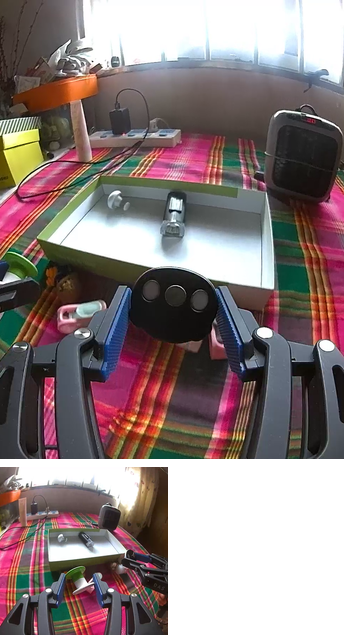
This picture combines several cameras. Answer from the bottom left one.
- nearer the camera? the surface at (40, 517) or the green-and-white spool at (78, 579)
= green-and-white spool at (78, 579)
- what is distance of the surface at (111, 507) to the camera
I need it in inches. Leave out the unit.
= 13.4
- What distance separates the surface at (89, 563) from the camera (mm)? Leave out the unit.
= 198
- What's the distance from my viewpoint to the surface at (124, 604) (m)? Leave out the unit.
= 0.061
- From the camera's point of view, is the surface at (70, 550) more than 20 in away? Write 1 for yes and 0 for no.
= 0
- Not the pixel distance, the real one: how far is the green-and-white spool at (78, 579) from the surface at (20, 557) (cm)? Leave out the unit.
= 19.3
